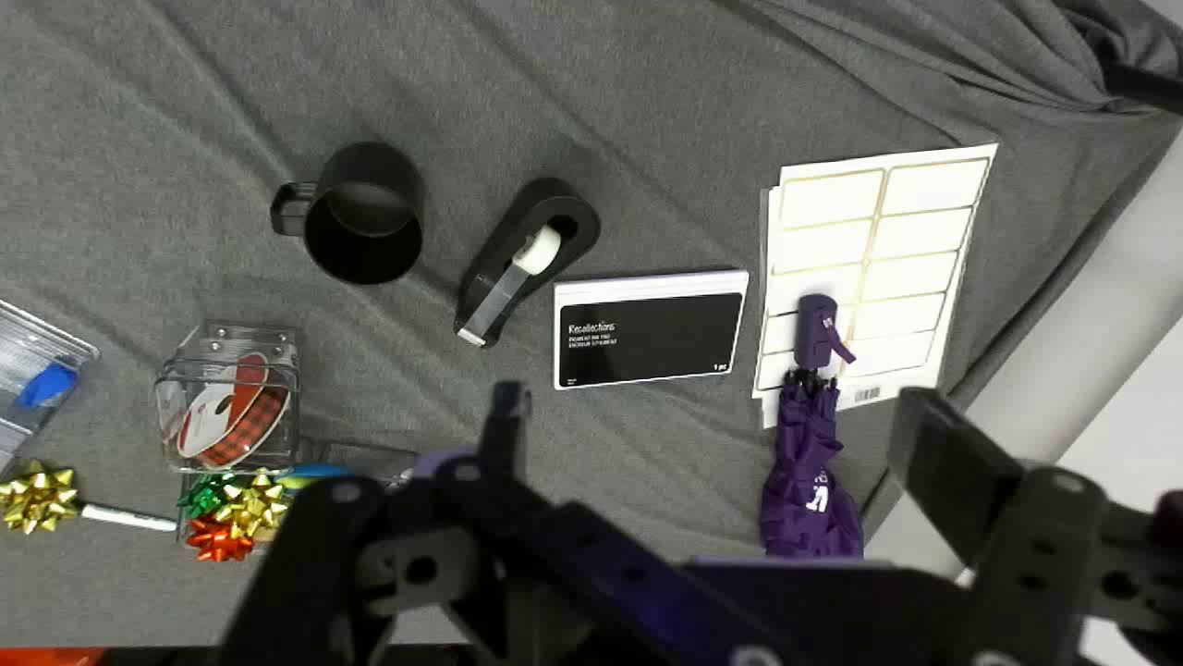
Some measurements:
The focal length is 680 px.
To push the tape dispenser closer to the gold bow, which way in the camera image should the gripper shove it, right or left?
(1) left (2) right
(1) left
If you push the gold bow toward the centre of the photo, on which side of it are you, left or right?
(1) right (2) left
(2) left
